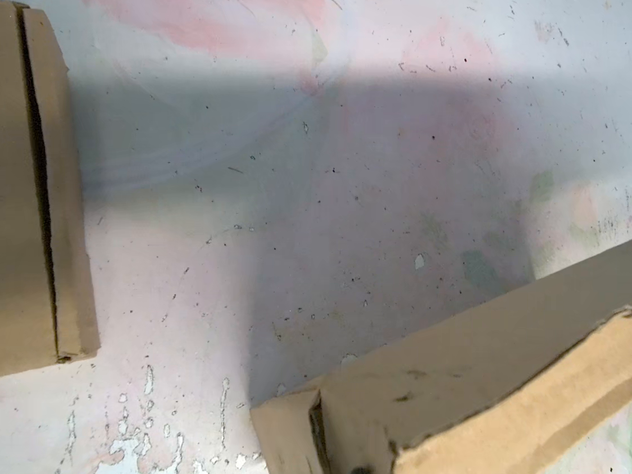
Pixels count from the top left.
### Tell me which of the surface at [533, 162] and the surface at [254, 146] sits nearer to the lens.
the surface at [254, 146]

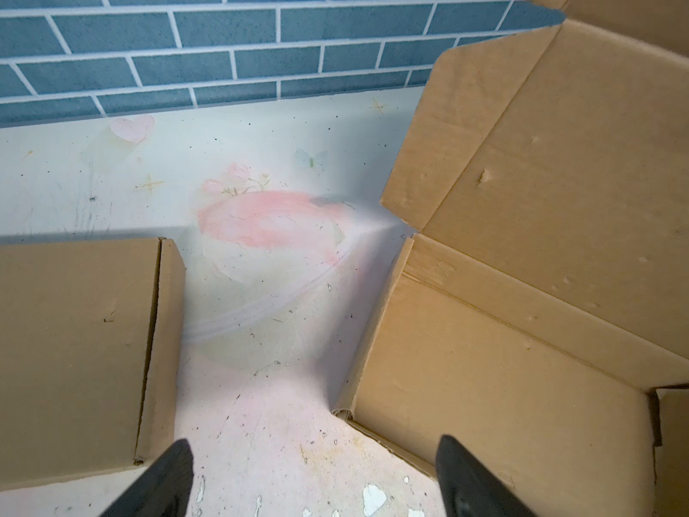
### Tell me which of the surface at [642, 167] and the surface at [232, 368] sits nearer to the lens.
the surface at [642, 167]

